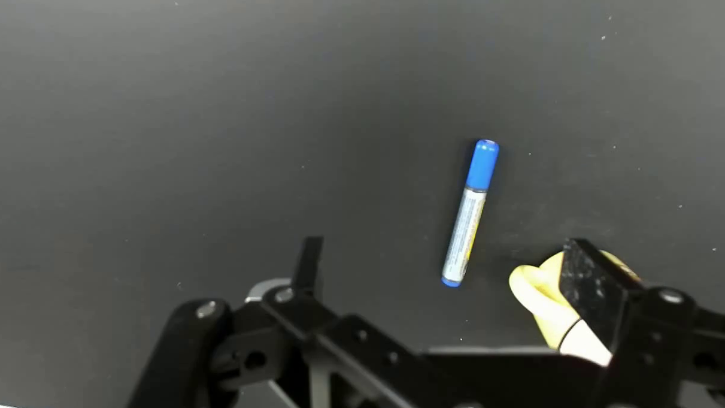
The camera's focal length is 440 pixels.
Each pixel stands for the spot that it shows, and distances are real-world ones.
Give an estimate of the distance between point (334,394) and point (645,133).
13.5 inches
Depth to point (576,261), please.
5.9 inches
How far is point (645,133) from where the picture was taken?
13.4 inches
How far off is point (160,101) from whoever took this picture?
13.4 inches
